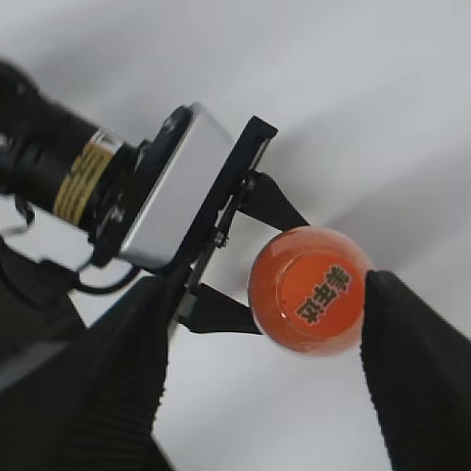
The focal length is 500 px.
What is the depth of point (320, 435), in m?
0.398
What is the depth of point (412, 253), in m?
0.417
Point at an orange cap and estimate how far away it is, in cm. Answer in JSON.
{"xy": [305, 286], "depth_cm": 17.6}
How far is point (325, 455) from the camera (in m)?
0.395
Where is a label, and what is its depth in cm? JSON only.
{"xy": [88, 169], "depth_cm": 27.6}
